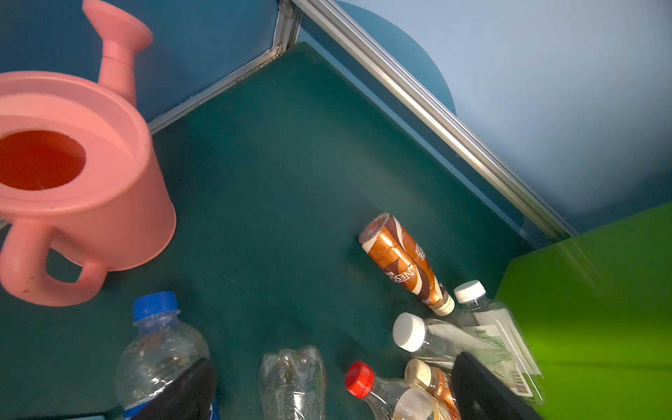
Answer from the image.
Aligning the claw with the pink watering can seen at (85, 202) in the gripper's frame takes 0.139 m to the left and 0.041 m up.
The red-capped bottle seen at (395, 400) lies roughly 0.195 m from the fingertips.
From the hand's current position, the blue cap seen at (155, 303) is to the left.
The fingertips would come level with the pink watering can seen at (85, 202) after a forward move of 0.068 m.
